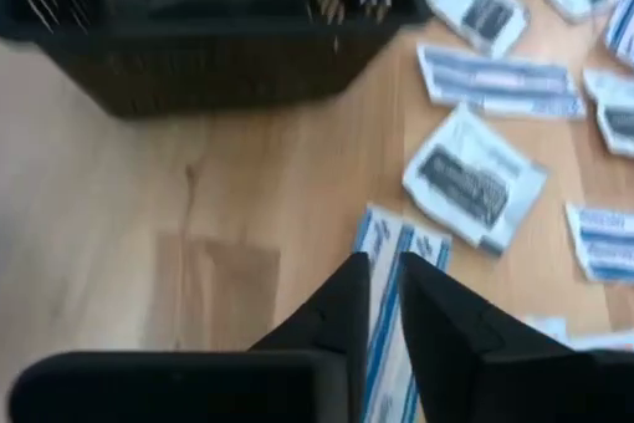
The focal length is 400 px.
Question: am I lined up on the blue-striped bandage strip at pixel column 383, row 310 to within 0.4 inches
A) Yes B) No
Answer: B)

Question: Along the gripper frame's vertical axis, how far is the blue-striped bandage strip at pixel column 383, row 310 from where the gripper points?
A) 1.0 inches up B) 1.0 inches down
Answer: B)

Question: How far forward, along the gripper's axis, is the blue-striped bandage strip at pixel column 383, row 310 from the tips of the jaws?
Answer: 0.7 inches.

